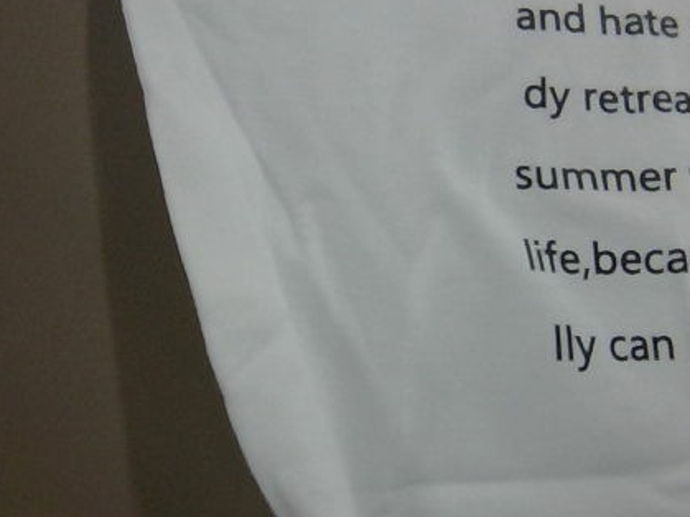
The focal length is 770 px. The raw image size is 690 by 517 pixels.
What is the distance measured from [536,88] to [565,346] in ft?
0.229

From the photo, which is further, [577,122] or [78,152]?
[577,122]

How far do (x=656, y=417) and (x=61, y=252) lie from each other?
15.4cm

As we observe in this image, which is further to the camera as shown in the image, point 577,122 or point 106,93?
point 577,122

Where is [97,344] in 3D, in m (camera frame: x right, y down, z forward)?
(-0.058, 0.020, 0.177)

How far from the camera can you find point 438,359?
191 mm

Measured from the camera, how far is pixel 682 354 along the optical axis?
0.673ft

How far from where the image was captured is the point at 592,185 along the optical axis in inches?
8.20

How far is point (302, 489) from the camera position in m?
0.167

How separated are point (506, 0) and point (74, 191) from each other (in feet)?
0.415

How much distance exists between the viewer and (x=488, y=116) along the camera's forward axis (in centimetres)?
20.6

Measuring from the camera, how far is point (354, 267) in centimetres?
19.1

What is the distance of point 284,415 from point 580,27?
135mm

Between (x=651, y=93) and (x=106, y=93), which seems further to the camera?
(x=651, y=93)

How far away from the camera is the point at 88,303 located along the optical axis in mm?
178

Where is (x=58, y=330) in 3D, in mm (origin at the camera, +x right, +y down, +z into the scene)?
(-67, 17, 176)

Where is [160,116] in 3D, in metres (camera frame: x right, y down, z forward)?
(-0.045, -0.035, 0.187)

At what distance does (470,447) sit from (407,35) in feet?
0.353

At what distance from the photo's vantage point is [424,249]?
195 mm

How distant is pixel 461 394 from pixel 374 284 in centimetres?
3.4

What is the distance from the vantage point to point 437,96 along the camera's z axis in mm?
204
